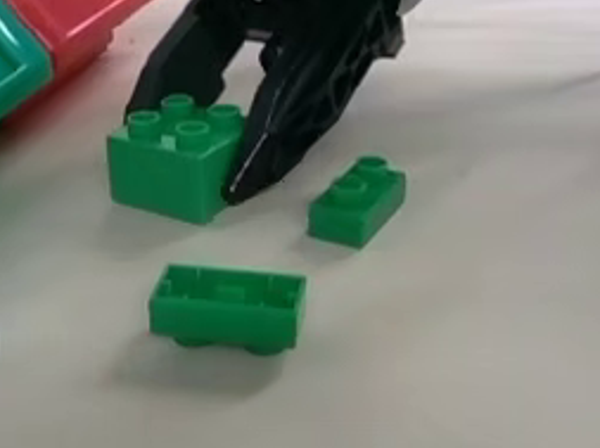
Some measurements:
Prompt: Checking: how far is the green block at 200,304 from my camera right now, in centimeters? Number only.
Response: 20.6

